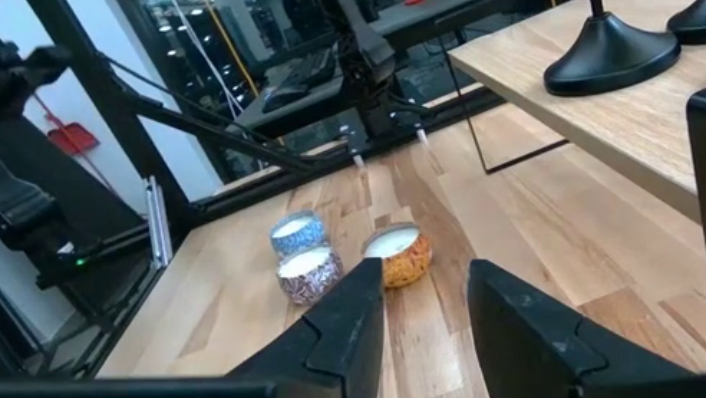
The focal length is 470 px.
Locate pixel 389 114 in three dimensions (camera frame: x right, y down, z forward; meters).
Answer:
(0.062, -0.138, 0.756)

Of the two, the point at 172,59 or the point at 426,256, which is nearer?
the point at 426,256

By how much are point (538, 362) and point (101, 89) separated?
77.0cm

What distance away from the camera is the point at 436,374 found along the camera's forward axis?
0.310 m

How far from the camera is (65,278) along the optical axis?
2.818 feet

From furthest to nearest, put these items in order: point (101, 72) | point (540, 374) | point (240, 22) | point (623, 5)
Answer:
point (240, 22)
point (101, 72)
point (623, 5)
point (540, 374)

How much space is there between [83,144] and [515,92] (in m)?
4.016

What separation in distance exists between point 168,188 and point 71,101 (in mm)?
3371

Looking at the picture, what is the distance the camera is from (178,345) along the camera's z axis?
0.489m

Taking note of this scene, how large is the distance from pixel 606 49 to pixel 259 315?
1.259ft

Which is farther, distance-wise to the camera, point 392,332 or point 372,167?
point 372,167

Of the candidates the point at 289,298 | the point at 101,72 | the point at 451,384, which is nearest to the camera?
the point at 451,384

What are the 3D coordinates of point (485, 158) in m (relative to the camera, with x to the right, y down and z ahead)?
(0.169, -0.051, 0.577)

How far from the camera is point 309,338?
6.8 cm

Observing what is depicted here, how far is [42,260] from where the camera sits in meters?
0.845

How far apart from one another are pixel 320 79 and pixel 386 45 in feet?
1.669

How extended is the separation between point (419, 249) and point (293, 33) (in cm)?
350.3

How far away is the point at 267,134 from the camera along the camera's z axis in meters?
1.169

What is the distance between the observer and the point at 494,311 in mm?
83

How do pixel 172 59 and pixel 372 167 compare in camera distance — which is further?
pixel 172 59

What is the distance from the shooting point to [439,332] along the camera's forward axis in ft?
1.127

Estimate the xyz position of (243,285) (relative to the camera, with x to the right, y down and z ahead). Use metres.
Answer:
(-0.126, 0.100, 0.551)

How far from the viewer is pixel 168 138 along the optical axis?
2875 millimetres
